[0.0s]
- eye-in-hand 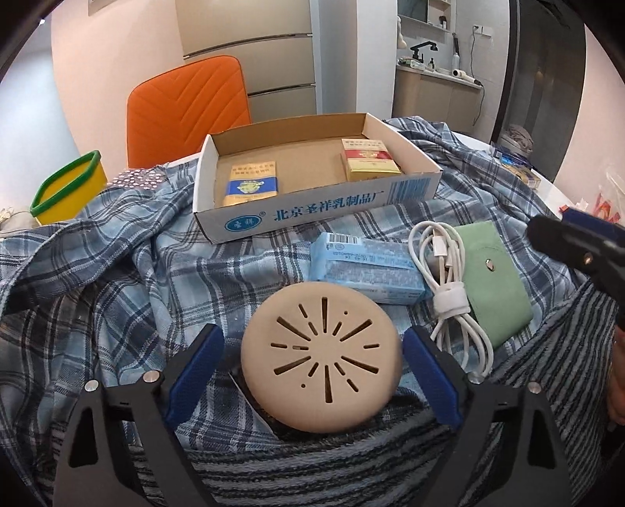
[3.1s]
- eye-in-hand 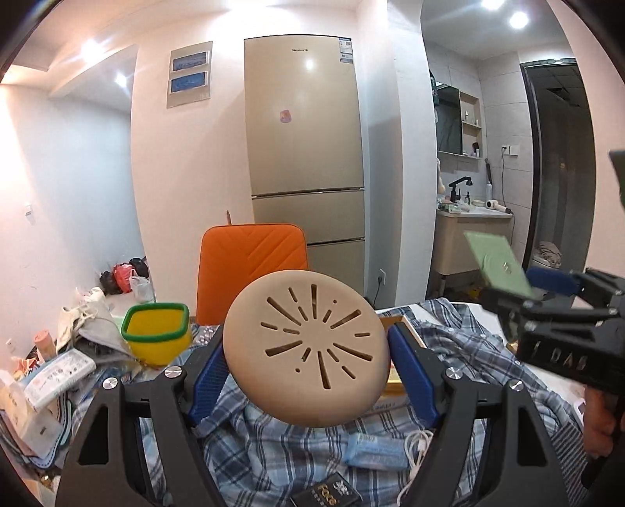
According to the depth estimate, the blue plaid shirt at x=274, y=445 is 23.5 centimetres from the camera.
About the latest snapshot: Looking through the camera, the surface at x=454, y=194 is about 161.4 centimetres away.
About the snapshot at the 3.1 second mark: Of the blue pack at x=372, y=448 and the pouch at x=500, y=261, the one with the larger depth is the blue pack.
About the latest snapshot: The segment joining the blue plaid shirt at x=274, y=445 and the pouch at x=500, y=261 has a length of 31.8 centimetres.
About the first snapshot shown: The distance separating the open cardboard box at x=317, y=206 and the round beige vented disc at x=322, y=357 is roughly 13.3 centimetres.
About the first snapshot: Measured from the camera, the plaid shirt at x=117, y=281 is 15.8 centimetres away.
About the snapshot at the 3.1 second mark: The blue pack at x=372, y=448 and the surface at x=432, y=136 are 140.7 centimetres apart.
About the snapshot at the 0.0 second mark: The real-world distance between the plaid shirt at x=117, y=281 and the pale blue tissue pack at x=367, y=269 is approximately 20.4 centimetres.
